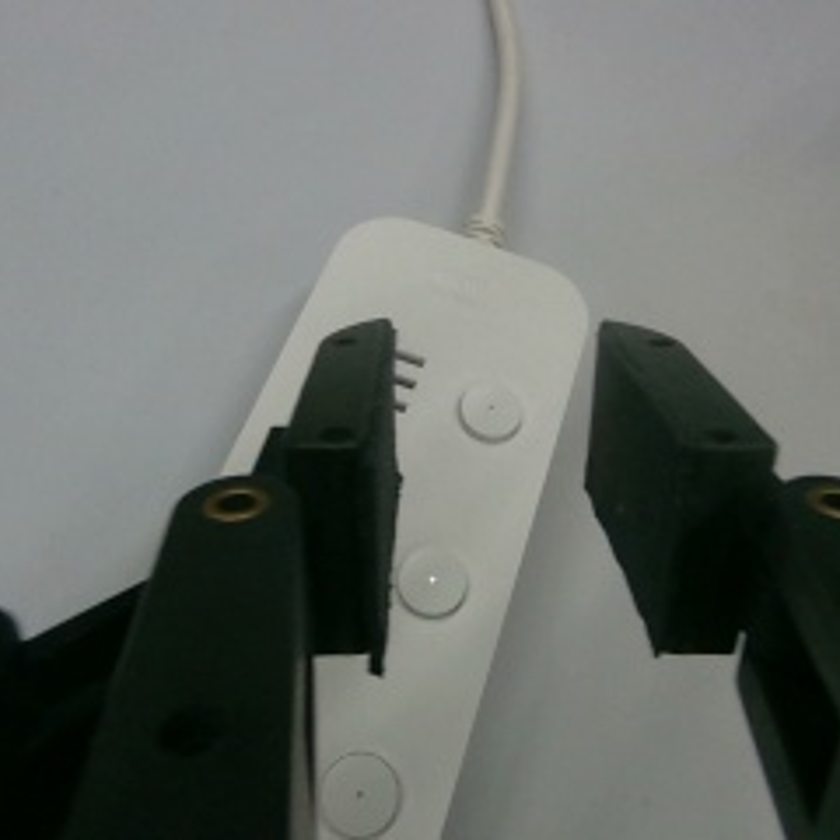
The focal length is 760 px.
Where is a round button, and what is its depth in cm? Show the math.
Position in the image: (432, 579)
Edge pixels: (434, 551), (434, 617)
Apparent size = 617 - 551 = 66 px
Actual size ≈ 1.4 cm
Depth = focal length * actual size / apparent size = 760 * 1.4 / 66 = 16.1 cm
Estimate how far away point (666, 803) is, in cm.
17.3
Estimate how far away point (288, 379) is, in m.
0.175
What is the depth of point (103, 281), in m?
0.217
